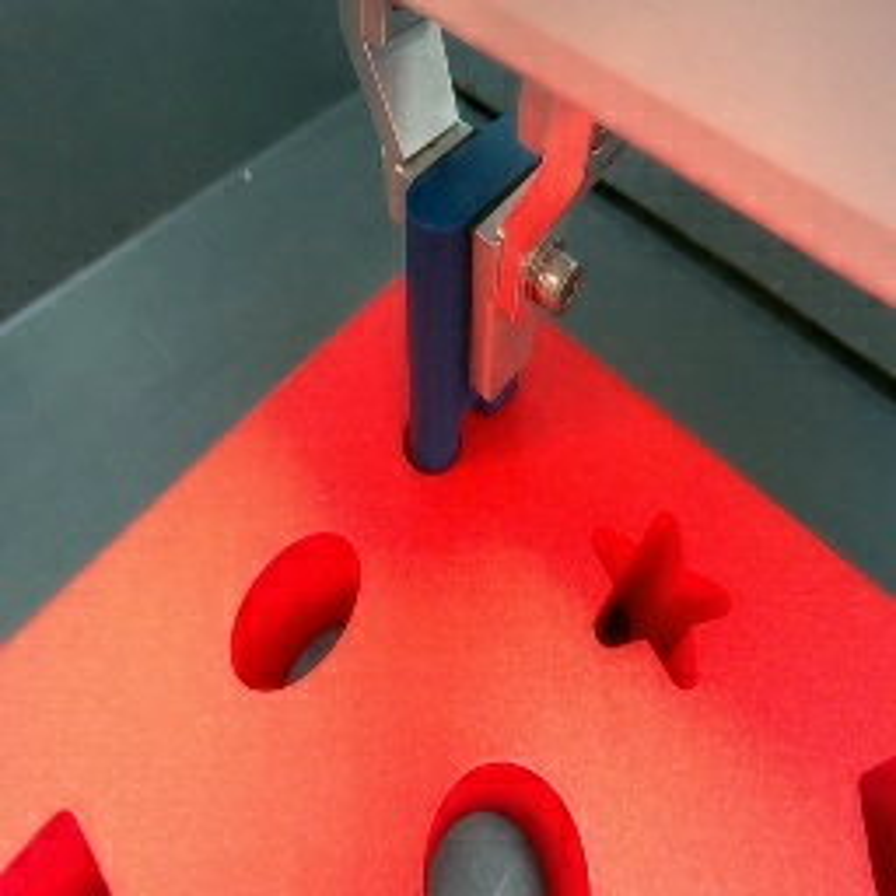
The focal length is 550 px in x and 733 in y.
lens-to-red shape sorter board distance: 17 centimeters.
